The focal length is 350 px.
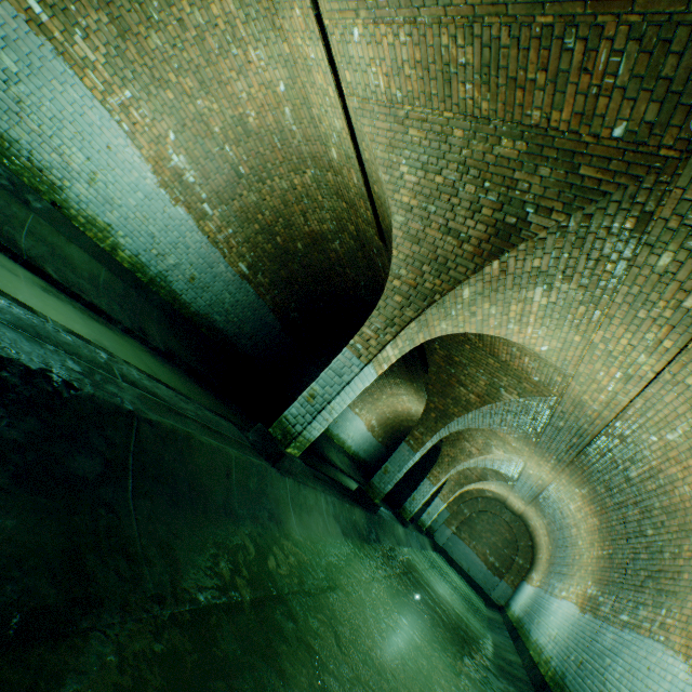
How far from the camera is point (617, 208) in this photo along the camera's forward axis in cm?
333

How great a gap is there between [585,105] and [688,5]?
0.81 metres

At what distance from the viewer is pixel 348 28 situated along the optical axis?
13.6ft

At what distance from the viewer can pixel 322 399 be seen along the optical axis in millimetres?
4770

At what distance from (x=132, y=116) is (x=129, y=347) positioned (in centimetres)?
378

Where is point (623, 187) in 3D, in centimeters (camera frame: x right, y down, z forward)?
(253, -145, 316)

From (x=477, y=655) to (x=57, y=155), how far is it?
1159 centimetres

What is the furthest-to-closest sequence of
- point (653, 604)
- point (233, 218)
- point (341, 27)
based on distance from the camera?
point (233, 218) > point (653, 604) > point (341, 27)

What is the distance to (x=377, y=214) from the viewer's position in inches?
267

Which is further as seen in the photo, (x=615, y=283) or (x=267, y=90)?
(x=267, y=90)

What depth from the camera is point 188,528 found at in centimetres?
250

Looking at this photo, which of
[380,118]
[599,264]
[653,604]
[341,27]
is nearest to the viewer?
[599,264]

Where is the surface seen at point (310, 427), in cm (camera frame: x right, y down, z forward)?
(-48, 112, 473)

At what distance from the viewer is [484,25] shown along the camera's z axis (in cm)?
310

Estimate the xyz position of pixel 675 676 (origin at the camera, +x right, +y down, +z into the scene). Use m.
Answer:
(3.77, 3.78, 3.96)

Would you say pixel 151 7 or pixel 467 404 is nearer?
pixel 151 7

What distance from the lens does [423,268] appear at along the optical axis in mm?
4902

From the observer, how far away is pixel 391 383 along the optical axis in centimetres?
1562

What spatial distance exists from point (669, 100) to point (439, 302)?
2752mm

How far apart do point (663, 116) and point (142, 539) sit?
4734 mm

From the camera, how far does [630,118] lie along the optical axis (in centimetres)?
283

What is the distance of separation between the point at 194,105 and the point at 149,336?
414cm

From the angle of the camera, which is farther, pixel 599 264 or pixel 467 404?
pixel 467 404
